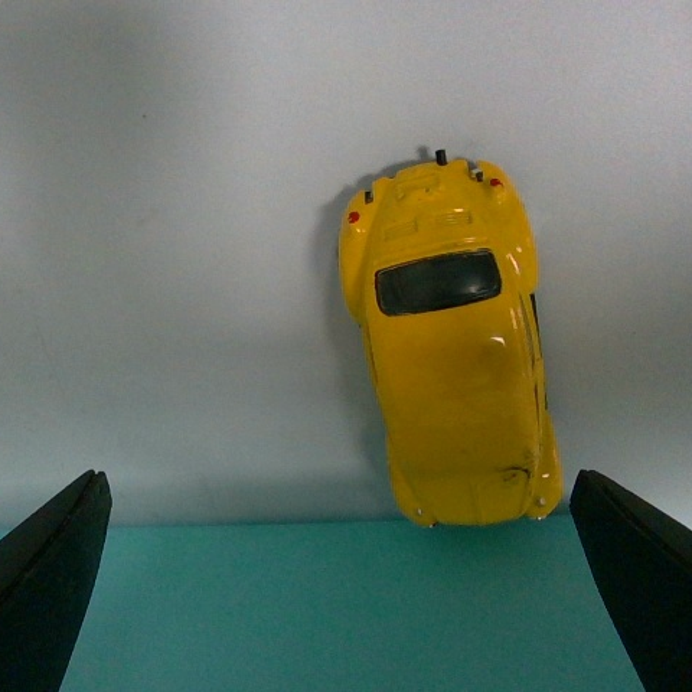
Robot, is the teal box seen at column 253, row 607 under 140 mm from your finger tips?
yes
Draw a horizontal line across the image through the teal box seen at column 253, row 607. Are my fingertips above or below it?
above
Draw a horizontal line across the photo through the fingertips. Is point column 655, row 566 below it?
yes
